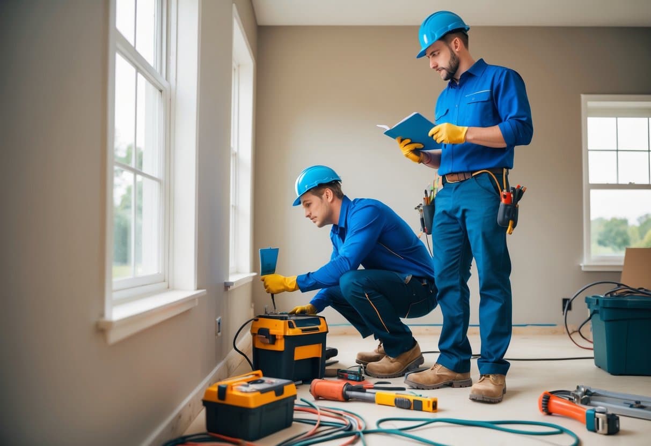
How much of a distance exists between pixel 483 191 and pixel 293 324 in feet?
3.32

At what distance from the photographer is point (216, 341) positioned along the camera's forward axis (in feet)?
8.19

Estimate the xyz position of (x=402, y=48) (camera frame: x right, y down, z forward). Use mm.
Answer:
(680, -1536, 4613)

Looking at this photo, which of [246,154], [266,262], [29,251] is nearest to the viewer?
[29,251]

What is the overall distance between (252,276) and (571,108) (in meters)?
3.16

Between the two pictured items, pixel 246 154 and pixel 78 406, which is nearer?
pixel 78 406

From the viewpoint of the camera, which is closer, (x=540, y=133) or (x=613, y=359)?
(x=613, y=359)

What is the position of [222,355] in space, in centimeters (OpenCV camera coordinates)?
(-52, 66, 263)

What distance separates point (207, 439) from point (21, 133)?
1.12m

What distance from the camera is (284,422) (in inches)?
70.5

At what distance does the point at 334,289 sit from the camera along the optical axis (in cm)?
284

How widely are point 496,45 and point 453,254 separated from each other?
2.97 m

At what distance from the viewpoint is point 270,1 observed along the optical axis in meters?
4.12

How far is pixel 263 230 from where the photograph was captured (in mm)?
4535

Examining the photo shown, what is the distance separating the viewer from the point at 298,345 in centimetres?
234

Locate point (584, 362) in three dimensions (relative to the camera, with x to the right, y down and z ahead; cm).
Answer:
(159, 86, 322)

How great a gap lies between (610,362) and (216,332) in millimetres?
2097

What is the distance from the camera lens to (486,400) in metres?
2.18

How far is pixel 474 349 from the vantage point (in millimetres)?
3699

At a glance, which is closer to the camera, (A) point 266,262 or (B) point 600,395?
(B) point 600,395

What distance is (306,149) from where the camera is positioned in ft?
15.0

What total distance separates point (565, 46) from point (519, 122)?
9.91ft

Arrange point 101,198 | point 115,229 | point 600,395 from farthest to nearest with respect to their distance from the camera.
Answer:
1. point 600,395
2. point 115,229
3. point 101,198
